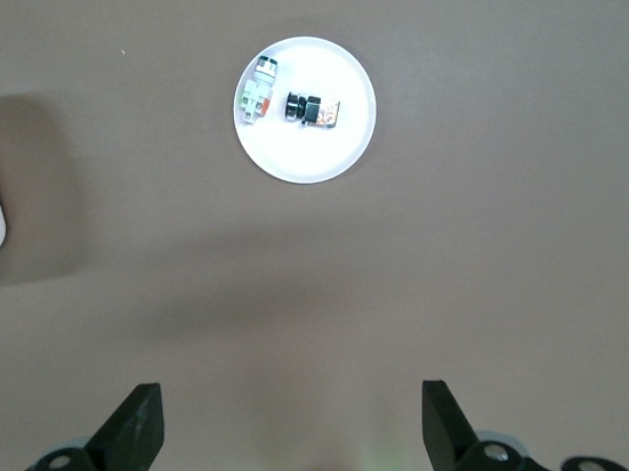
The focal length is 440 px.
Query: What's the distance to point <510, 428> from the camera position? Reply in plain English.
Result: The distance from the camera to point <510, 428> is 0.667 meters.
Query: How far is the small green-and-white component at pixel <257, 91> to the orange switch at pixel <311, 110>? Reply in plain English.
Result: Straight-line distance, the small green-and-white component at pixel <257, 91> to the orange switch at pixel <311, 110>: 0.072 meters.
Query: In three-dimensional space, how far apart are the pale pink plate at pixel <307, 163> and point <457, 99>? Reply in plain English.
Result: The Euclidean distance from the pale pink plate at pixel <307, 163> to point <457, 99> measures 0.215 meters.
